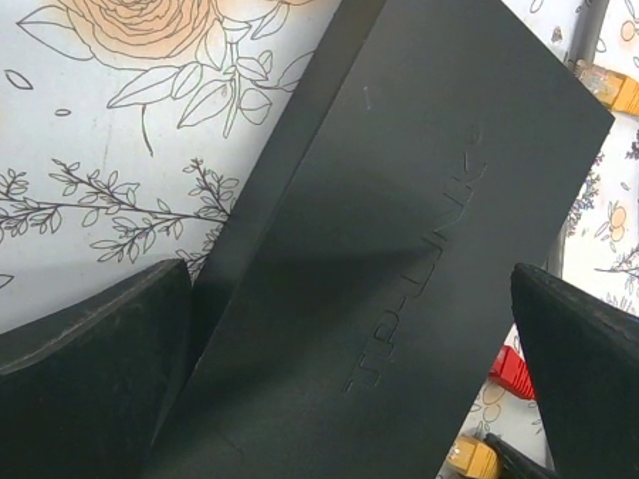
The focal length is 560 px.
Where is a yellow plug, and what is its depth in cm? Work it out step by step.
Location: (472, 458)
Edges: (468, 476), (484, 444)
Span in the image = √((484 - 468)² + (476 - 444)²) = 36 px
Real span ≈ 1.3 cm
Depth = focal length × real span / span in the image = 560 × 1.3 / 36 = 20.2 cm
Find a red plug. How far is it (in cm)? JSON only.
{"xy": [510, 374], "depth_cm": 21.2}
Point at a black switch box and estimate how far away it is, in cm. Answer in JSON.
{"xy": [428, 157], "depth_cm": 15.4}
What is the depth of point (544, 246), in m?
0.187
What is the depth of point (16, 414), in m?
0.075
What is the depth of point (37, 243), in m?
0.133
